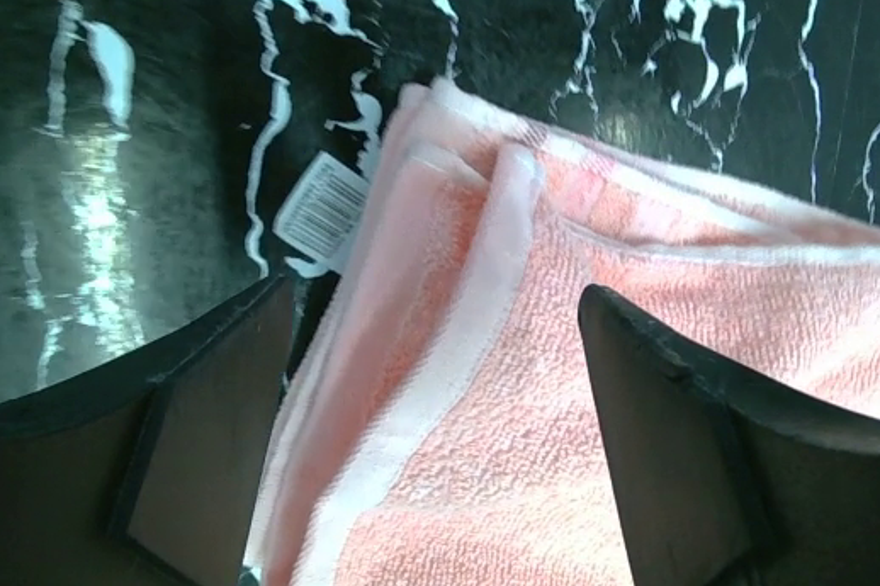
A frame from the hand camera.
how far ahead along the gripper direction is the white barcode tag at (318, 216) 4.6 centimetres
Is the white barcode tag at (318, 216) rightward of where the gripper currently is? no
How far apart are the fingertips and the towel at (435, 481)? 7.1 centimetres
